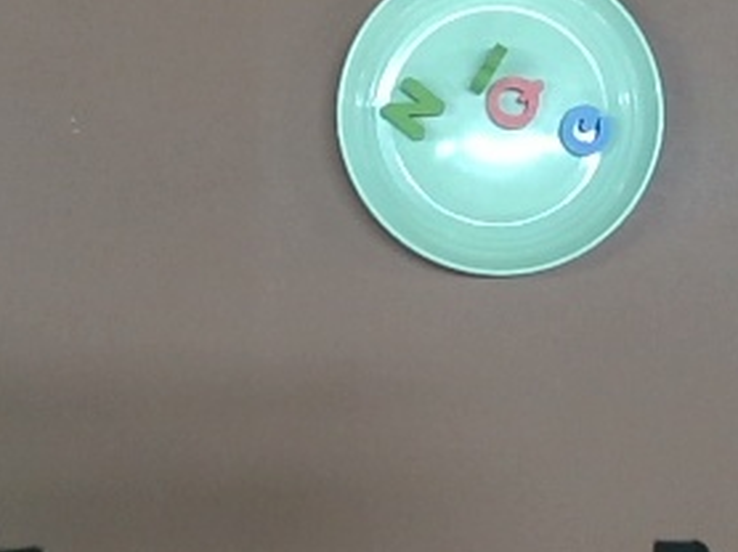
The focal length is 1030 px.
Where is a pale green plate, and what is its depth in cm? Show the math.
Position in the image: (492, 197)
Edge pixels: (338, 114), (662, 114)
Size in pixels = 662 - 338 = 324 px
Real size ≈ 19.8 cm
Depth = focal length * real size / size in pixels = 1030 * 19.8 / 324 = 62.9 cm
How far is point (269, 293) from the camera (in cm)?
64.6
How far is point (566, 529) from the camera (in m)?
0.633
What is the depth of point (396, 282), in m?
0.645
